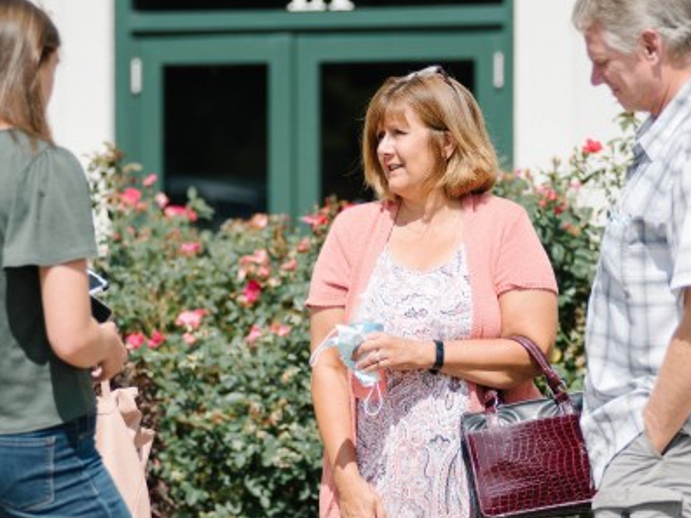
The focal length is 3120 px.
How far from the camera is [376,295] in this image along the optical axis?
24.7ft

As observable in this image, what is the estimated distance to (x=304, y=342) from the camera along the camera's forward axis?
999 cm

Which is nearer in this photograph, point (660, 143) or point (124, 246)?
point (660, 143)

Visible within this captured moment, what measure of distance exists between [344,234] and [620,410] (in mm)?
1456

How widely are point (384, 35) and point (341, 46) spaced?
21cm

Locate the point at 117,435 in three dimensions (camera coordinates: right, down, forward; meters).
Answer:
(-0.50, 0.39, 6.83)

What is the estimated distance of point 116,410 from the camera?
691cm

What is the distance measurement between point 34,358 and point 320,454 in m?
3.71

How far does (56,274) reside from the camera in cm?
569

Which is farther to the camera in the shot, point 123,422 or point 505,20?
point 505,20

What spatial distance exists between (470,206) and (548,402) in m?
0.68

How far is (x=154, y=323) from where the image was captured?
10.7 metres

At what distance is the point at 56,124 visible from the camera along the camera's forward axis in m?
14.5

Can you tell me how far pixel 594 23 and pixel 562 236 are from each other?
387 centimetres

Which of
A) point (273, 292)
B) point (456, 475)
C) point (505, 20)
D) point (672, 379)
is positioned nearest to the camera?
point (672, 379)

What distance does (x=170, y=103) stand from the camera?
15.0 meters

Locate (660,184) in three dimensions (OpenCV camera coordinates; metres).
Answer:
(0.64, -0.15, 6.29)

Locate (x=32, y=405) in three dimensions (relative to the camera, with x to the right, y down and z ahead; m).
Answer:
(-0.59, 0.27, 5.83)

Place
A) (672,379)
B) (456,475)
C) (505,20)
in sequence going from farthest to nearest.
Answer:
(505,20), (456,475), (672,379)

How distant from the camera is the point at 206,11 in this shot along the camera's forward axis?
49.0ft

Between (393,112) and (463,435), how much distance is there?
0.88 metres

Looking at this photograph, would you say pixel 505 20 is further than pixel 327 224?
Yes

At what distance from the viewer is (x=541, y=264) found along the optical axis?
754 cm
